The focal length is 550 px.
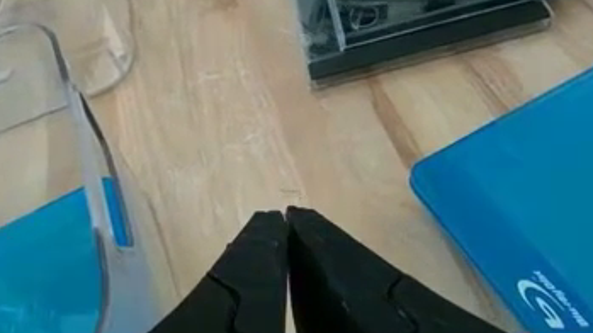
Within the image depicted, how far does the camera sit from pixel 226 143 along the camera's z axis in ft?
0.971

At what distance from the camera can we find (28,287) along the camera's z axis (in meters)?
0.249

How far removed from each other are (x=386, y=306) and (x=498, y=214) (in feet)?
0.514

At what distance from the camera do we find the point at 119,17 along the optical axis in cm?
36.3

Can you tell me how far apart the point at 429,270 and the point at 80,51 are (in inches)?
9.79

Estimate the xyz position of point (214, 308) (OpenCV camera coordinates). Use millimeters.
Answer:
(-10, 17, 67)

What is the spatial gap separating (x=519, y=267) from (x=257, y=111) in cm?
15.6

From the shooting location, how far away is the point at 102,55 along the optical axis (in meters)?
0.355

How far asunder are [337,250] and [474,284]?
0.515 ft

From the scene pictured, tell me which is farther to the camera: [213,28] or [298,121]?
[213,28]

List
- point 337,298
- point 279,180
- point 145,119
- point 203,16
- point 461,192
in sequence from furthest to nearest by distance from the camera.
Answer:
1. point 203,16
2. point 145,119
3. point 279,180
4. point 461,192
5. point 337,298

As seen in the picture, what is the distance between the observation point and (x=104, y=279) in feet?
0.449

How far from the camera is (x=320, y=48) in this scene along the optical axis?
30.7 centimetres

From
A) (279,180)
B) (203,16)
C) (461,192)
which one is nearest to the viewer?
(461,192)

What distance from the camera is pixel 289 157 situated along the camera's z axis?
0.925ft

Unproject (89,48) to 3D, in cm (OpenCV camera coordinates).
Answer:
(-13.6, -7.7, 34.3)

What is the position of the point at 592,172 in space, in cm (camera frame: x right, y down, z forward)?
(10.7, 0.2, 21.5)

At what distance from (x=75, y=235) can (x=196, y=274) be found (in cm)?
6.4

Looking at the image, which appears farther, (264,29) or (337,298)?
(264,29)

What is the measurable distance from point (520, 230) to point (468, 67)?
0.110 metres

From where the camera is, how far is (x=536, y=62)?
283 mm

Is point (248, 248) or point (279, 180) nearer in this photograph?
point (248, 248)

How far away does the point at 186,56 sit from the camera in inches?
13.61
